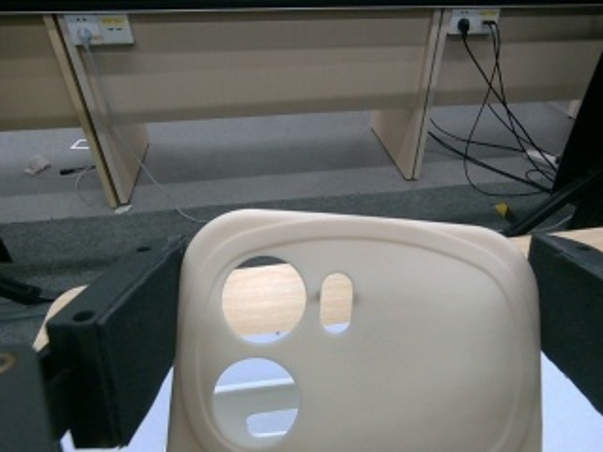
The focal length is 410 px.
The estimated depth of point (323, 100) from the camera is 1.5 m.
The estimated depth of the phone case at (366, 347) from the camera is 0.1 m.
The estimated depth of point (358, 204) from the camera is 1.6 m.
